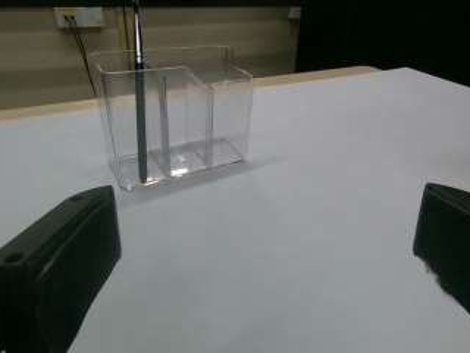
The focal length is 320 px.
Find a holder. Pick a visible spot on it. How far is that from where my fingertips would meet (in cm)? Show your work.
Where the fingertips would meet: pixel (262, 197), depth ~ 11.4 cm
Holder: pixel (197, 87), depth ~ 25.6 cm
Forward = object depth - fingertip depth = 25.6 - 11.4 = 14.2 cm
Right of the fingertips ~ -4.0 cm
Down from the fingertips ~ -7.9 cm
Distance = sqrt(forward**2 + right**2 + down**2) = sqrt(14.2**2 + (-4.0)**2 + (-7.9)**2) = 16.7 cm
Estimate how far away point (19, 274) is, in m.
0.054
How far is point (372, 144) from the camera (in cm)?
37.7
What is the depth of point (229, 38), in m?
1.639
